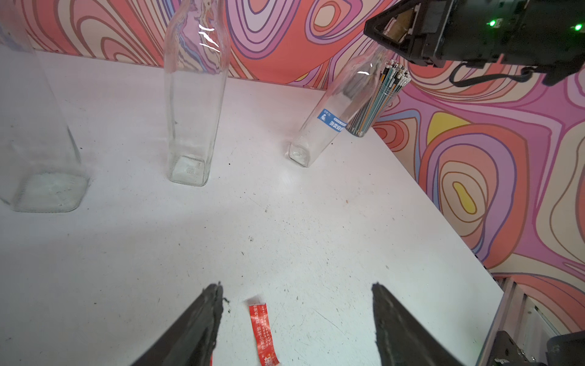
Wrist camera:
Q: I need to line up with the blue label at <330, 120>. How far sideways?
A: Right by 6.6 cm.
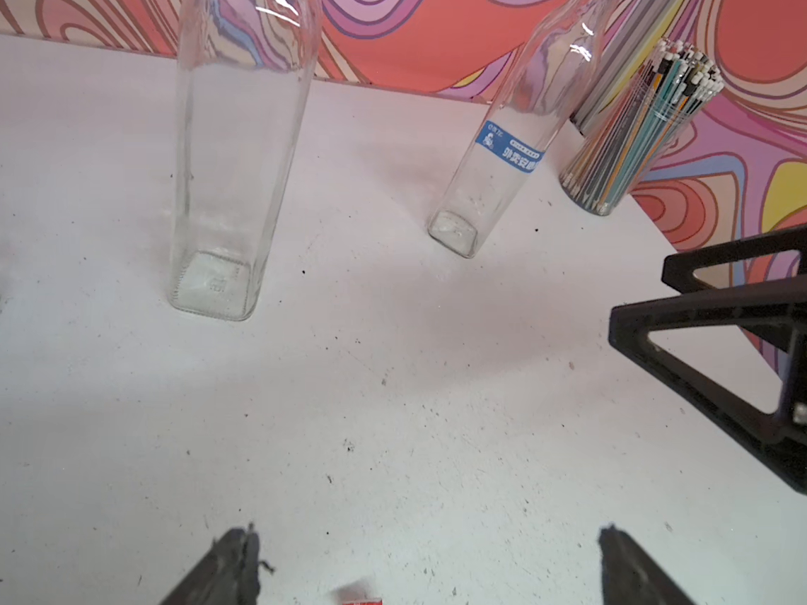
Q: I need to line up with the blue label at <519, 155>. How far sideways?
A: Right by 7.8 cm.
